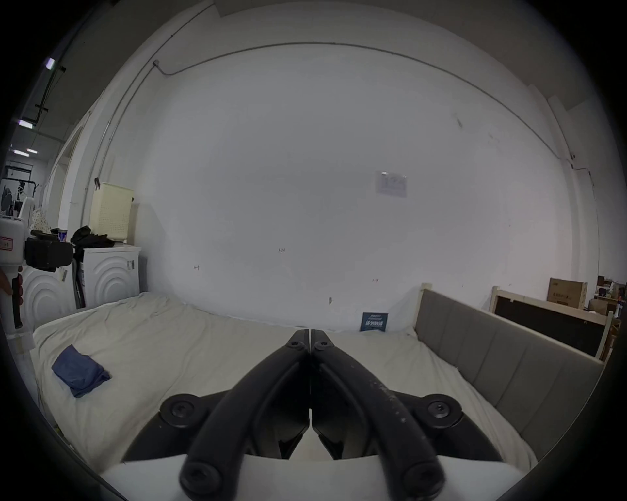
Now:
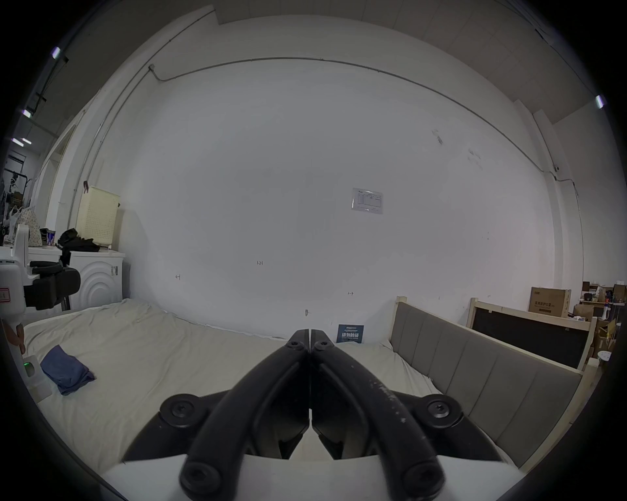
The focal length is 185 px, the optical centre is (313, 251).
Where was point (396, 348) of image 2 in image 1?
[421, 336]
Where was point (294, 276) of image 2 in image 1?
[317, 263]
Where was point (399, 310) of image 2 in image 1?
[425, 297]
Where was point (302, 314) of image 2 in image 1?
[326, 303]
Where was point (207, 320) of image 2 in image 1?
[228, 310]
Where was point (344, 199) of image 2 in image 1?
[366, 182]
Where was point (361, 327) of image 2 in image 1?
[386, 315]
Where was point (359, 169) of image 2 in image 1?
[380, 152]
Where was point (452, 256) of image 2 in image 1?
[475, 242]
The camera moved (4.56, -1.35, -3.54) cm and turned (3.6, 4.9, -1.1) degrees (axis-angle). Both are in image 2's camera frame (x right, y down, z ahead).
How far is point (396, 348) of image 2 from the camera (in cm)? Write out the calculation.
Same point in image 1: (421, 336)
Lens distortion: too large to triangulate
Depth ≈ 93.4 cm
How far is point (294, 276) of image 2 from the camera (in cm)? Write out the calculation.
Same point in image 1: (317, 263)
Lens distortion: small
Corrected for the turn = (317, 263) rotated by (-3.6, -4.9, 1.1) degrees = (301, 275)
Parallax in x = 301 − 294 = 7 px, too small to triangulate
Depth ≈ 116.9 cm
